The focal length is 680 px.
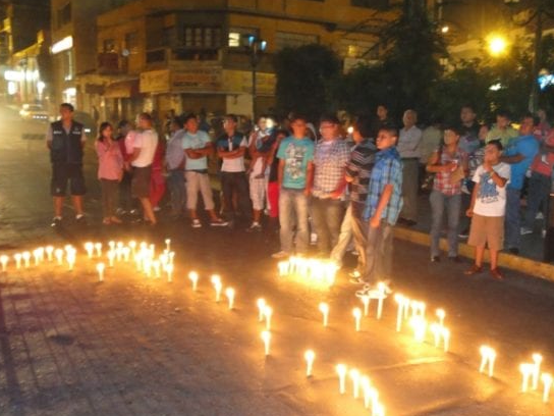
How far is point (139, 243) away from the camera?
11.0 meters

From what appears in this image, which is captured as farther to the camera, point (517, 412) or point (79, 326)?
point (79, 326)

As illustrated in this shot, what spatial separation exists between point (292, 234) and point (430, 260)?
6.96ft

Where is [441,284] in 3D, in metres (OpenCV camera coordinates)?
(2.13, 0.99, 8.60)

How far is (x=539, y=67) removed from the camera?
14756 millimetres

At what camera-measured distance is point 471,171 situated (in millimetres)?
9955

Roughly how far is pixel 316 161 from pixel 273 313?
8.49 ft

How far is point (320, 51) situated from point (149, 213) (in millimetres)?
23535

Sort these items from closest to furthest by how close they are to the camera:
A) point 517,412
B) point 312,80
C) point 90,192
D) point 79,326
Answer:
point 517,412, point 79,326, point 90,192, point 312,80

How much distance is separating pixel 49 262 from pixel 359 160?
15.2 ft

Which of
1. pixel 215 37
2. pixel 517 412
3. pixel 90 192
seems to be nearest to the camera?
pixel 517 412

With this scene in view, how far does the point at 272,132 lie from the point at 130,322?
5844mm

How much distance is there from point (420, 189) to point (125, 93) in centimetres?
3285

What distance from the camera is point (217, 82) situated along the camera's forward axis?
3891 centimetres

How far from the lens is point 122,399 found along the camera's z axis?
197 inches

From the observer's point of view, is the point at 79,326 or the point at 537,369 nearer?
the point at 537,369

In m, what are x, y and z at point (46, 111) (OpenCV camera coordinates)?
(-17.24, -7.18, 51.92)

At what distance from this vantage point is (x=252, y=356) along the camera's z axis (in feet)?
19.4

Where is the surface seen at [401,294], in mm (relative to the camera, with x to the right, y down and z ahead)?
(1510, 1042, 8076)

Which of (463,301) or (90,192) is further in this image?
(90,192)

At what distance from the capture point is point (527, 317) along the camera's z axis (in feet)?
23.8

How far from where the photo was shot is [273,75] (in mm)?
40331

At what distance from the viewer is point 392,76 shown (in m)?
19.9
